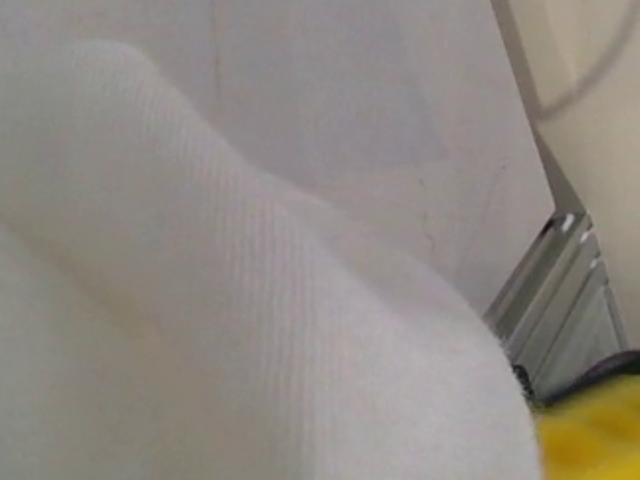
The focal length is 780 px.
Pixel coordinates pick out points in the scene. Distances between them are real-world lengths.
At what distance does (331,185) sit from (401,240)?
70mm

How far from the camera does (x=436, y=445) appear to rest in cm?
7.8

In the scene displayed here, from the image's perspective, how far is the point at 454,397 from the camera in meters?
0.083

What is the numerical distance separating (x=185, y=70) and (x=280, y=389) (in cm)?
28.9

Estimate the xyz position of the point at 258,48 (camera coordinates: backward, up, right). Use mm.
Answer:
(-385, 95, -30)

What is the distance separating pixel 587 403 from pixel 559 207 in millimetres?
559

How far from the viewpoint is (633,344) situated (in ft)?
2.468

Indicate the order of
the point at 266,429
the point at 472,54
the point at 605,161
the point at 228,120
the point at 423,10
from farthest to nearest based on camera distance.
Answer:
the point at 605,161 → the point at 472,54 → the point at 423,10 → the point at 228,120 → the point at 266,429

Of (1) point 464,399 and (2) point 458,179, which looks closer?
(1) point 464,399

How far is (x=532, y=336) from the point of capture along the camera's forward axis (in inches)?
23.33

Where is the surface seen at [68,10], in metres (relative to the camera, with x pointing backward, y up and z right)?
(-0.301, 0.089, -0.098)

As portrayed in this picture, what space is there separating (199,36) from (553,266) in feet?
1.301

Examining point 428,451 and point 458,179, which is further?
point 458,179

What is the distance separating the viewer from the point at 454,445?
7.9 centimetres

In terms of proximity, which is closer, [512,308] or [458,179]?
[458,179]

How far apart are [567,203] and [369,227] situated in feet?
1.083

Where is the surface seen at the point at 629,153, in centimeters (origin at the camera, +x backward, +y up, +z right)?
(-66.4, 7.4, 26.5)

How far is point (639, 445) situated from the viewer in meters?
0.147

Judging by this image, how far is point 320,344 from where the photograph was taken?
0.080 metres

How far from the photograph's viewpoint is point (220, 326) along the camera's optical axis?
3.34 inches

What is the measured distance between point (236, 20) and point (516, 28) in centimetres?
36.2

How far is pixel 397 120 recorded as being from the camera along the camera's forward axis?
1.564ft

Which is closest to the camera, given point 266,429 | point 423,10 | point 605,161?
point 266,429
